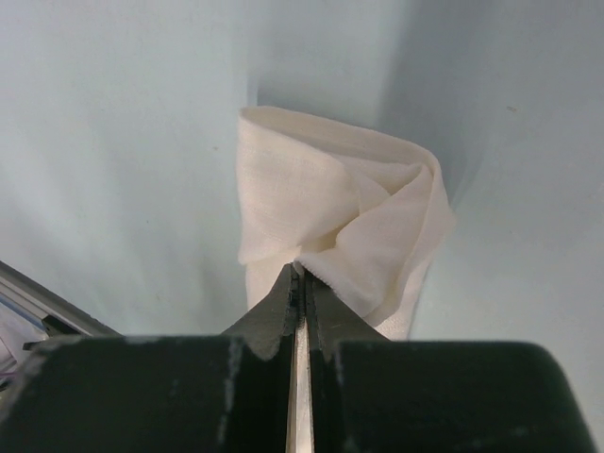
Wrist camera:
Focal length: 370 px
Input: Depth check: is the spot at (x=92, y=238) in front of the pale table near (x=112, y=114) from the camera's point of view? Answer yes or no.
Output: no
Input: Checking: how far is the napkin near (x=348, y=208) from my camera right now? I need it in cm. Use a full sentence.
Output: From the lens, the napkin near (x=348, y=208) is about 14.9 cm away.
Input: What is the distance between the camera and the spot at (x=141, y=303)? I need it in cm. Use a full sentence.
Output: The distance between the camera and the spot at (x=141, y=303) comes out to 31.7 cm.
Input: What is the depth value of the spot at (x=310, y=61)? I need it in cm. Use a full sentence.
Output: The distance from the camera to the spot at (x=310, y=61) is 14.4 cm.
